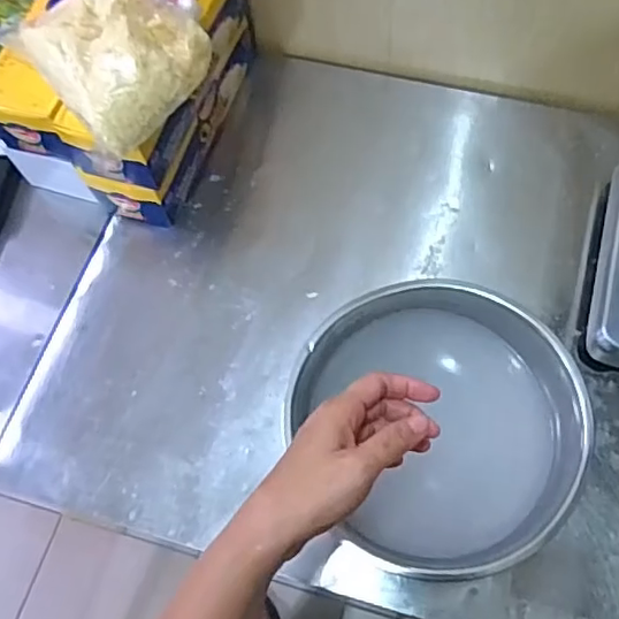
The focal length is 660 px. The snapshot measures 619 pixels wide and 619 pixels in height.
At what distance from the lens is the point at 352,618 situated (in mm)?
1252

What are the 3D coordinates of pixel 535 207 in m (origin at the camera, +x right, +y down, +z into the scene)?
(0.258, -0.116, 0.742)

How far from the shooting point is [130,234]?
78.2 centimetres

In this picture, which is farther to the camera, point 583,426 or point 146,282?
point 146,282

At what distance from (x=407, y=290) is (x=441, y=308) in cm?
3.7

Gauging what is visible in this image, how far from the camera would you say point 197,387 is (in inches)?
26.94

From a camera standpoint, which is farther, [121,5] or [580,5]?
[580,5]

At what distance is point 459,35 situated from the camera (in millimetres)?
752

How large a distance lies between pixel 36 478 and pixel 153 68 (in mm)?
410

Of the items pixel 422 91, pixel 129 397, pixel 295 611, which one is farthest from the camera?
pixel 295 611

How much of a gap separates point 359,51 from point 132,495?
597mm

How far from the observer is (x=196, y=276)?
29.31 inches

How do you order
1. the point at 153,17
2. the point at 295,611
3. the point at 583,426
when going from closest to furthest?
the point at 583,426
the point at 153,17
the point at 295,611

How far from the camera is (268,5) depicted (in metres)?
0.818

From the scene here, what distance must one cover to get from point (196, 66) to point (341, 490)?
43.4 centimetres

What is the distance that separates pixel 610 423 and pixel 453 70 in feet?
1.498

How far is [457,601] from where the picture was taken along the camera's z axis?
59.8 centimetres

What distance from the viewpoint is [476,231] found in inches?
29.42

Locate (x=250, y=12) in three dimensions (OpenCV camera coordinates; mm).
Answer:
(-74, -376, 831)

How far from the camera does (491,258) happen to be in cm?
73.3

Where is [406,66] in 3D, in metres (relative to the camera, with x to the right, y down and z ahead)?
(0.126, -0.314, 0.839)

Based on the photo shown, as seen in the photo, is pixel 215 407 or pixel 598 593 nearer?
pixel 598 593

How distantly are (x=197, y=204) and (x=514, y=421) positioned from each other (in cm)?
43.1
